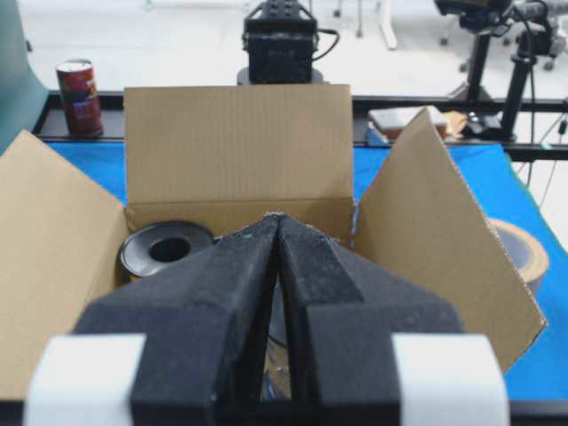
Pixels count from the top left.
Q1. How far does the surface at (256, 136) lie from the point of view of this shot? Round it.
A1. Approx. 50 centimeters.

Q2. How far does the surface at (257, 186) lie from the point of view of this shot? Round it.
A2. Approx. 51 centimeters.

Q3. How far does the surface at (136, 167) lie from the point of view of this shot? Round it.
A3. Approx. 50 centimeters.

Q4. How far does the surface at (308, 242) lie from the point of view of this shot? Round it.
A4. Approx. 12 centimeters.

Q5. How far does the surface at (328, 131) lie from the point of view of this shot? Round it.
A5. Approx. 50 centimeters.

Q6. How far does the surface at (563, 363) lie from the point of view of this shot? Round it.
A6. Approx. 40 centimeters.

